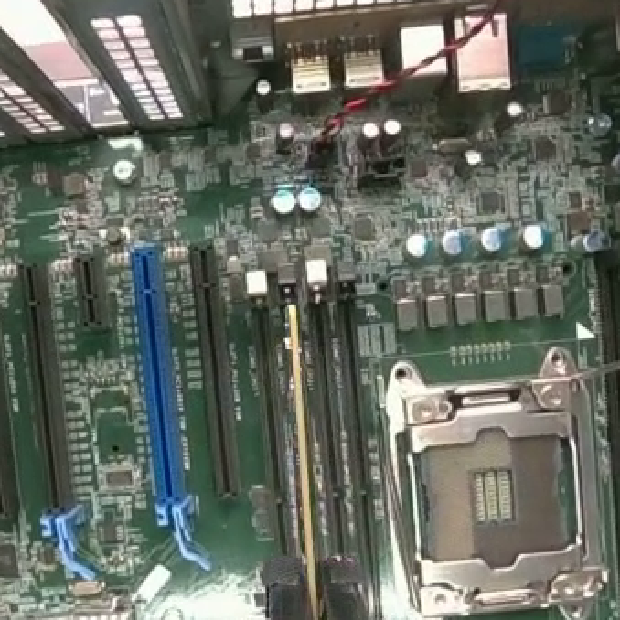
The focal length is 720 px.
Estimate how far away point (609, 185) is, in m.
0.258
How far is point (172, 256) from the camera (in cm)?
26.1
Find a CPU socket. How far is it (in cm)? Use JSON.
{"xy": [492, 459], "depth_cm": 26.1}
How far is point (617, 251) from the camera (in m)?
0.241
